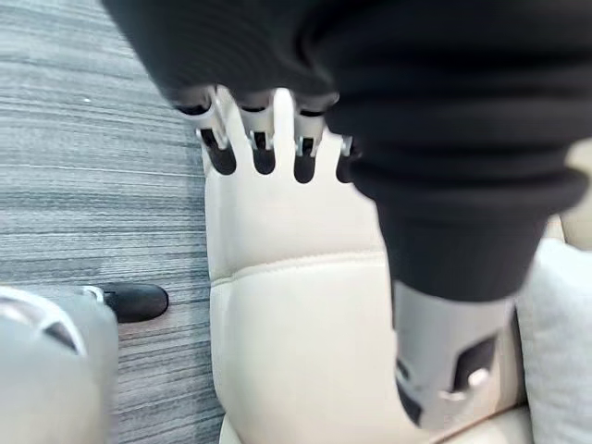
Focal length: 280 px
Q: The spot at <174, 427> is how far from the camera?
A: Approximately 0.516 m
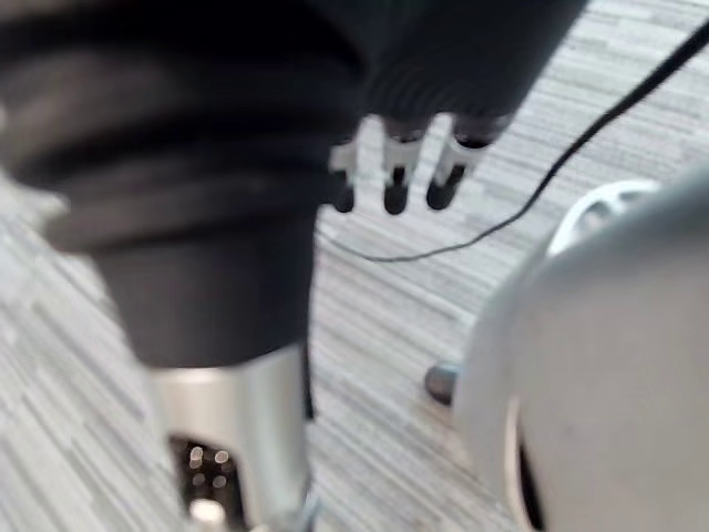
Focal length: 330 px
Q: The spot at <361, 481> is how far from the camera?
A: Approximately 0.580 m
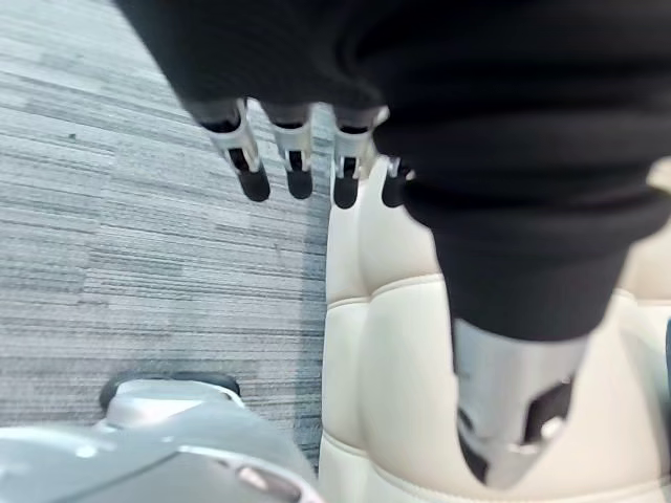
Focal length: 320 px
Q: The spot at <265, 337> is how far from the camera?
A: Approximately 0.570 m
